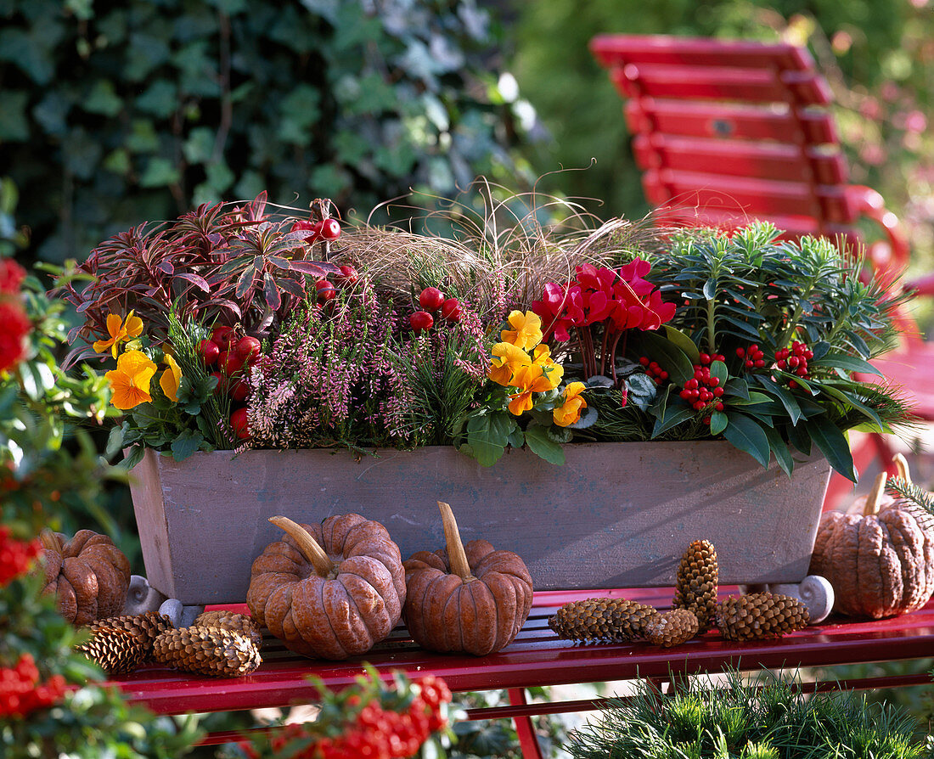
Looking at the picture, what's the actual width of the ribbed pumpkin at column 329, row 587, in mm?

Somewhere near 128 millimeters.

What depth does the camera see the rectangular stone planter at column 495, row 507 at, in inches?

The camera is 46.2 inches from the rectangular stone planter at column 495, row 507.

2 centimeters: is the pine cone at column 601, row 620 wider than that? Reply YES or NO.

YES

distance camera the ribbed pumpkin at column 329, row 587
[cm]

About 103.8 centimeters from the camera.

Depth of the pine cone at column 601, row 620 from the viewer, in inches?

Roughly 44.4 inches.

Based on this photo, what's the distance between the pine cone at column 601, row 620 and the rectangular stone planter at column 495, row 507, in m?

That's roughly 0.139 meters.

